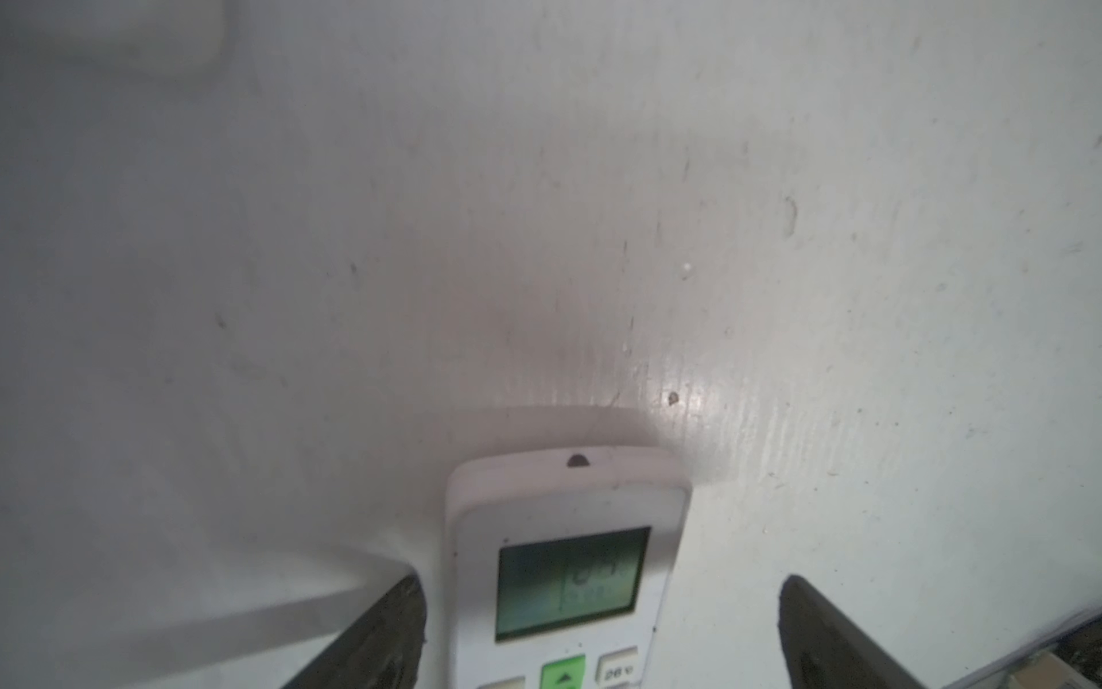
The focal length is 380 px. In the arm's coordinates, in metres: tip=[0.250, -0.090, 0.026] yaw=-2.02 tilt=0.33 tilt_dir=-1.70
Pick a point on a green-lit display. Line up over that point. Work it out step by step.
Green-lit display: at (571, 580)
Where the gripper would land: (591, 602)
Offset right in the picture ≈ -0.006 m
Offset up in the picture ≈ 0.009 m
Picture right, in the arm's axes = (cos(yaw), sin(yaw)) = (cos(-2.02), sin(-2.02)) = (-0.434, -0.901)
Picture up, in the arm's axes = (-sin(yaw), cos(yaw)) = (0.901, -0.434)
Move = offset right * picture right + offset up * picture up = -0.006 * (-0.434, -0.901) + 0.009 * (0.901, -0.434) = (0.011, 0.002) m
Target = tip + move = (0.250, -0.090) + (0.011, 0.002) = (0.261, -0.088) m
Distance to move = sqrt(0.011^2 + 0.002^2) = 0.011 m
Already lined up (within 0.02 m)? 0.011 < 0.02, so yes
